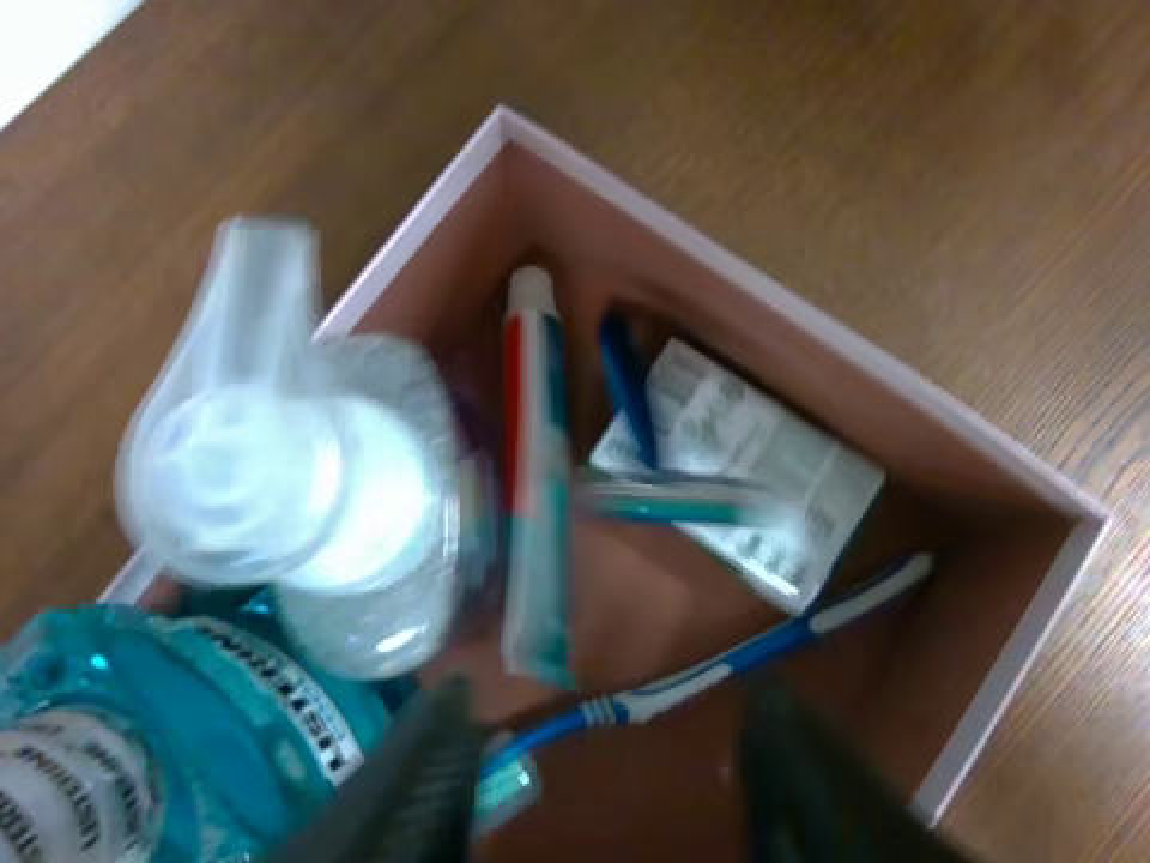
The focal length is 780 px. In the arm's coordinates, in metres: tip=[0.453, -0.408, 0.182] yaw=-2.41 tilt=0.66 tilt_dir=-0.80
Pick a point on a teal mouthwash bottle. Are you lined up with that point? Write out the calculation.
Teal mouthwash bottle: at (164, 744)
Where the gripper would land if lowered vertically: (627, 636)
Offset right in the picture: about -0.082 m
Offset up in the picture: about -0.014 m
Picture right, in the arm's axes = (cos(yaw), sin(yaw)) = (cos(-2.41), sin(-2.41)) = (-0.744, -0.668)
Picture up, in the arm's axes = (-sin(yaw), cos(yaw)) = (0.668, -0.744)
Move = offset right * picture right + offset up * picture up = -0.082 * (-0.744, -0.668) + (-0.014) * (0.668, -0.744) = (0.052, 0.065) m
New position = tip + move = (0.453, -0.408) + (0.052, 0.065) = (0.505, -0.343) m
Length of the move = sqrt(0.052^2 + 0.065^2) = 0.083 m
Lined up (within 0.02 m)? 0.083 >= 0.02, so no
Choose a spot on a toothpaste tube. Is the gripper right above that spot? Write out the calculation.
Toothpaste tube: at (535, 643)
Where the gripper would land if lowered vertically: (627, 636)
Offset right in the picture: about -0.027 m
Offset up in the picture: about 0.000 m
Picture right, in the arm's axes = (cos(yaw), sin(yaw)) = (cos(-2.41), sin(-2.41)) = (-0.744, -0.668)
Picture up, in the arm's axes = (-sin(yaw), cos(yaw)) = (0.668, -0.744)
Move = offset right * picture right + offset up * picture up = -0.027 * (-0.744, -0.668) + 0.000 * (0.668, -0.744) = (0.020, 0.018) m
New position = tip + move = (0.453, -0.408) + (0.020, 0.018) = (0.473, -0.390) m
Length of the move = sqrt(0.020^2 + 0.018^2) = 0.027 m
Lined up (within 0.02 m)? 0.027 >= 0.02, so no
